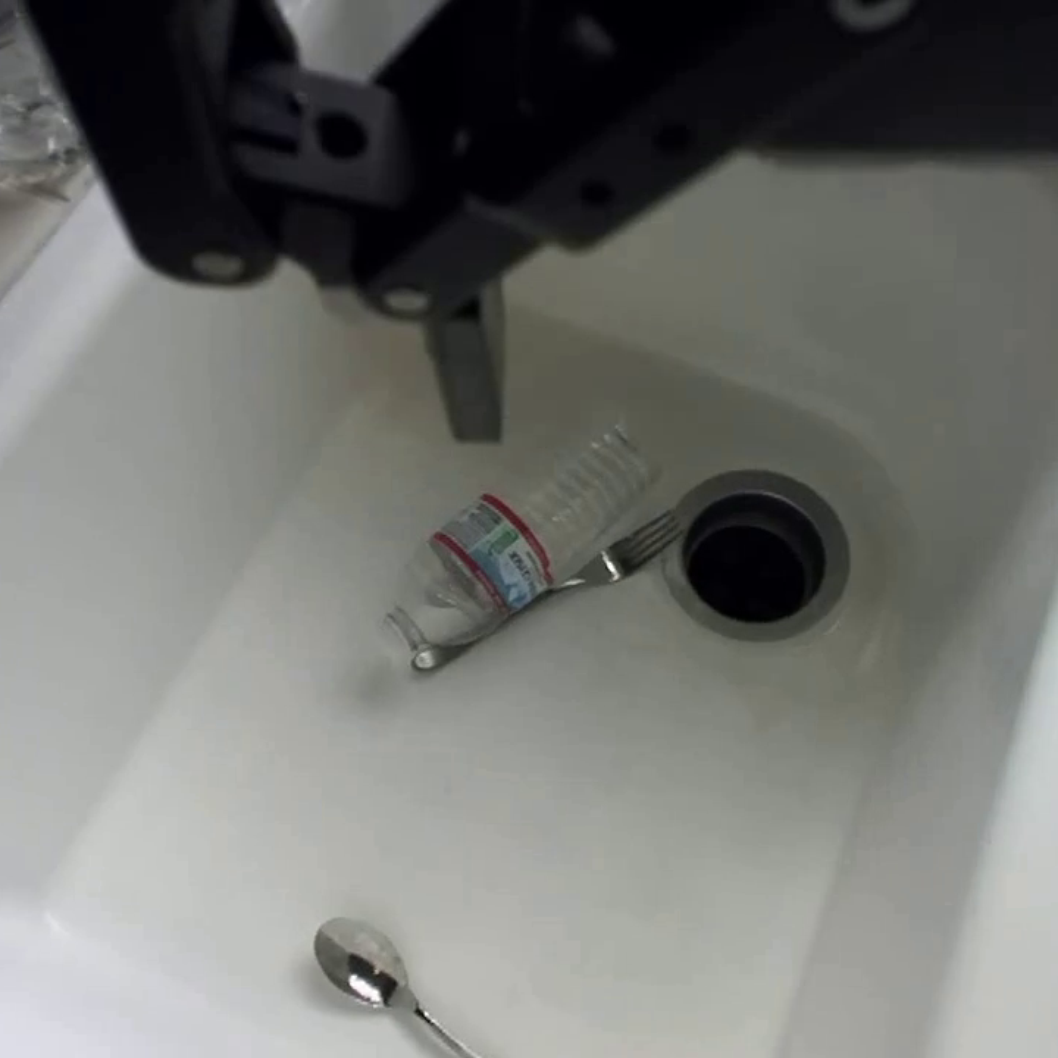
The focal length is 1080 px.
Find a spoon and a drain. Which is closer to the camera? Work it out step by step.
Spoon: pixel (348, 964), depth ≈ 36.6 cm
Drain: pixel (760, 570), depth ≈ 42.8 cm
Depths: 36.6 < 42.8
Answer: spoon
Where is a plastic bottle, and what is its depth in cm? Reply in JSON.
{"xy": [445, 604], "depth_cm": 40.9}
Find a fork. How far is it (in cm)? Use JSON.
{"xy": [635, 548], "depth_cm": 42.8}
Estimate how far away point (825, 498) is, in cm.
43.7
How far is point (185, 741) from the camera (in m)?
0.396
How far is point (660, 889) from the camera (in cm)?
38.5
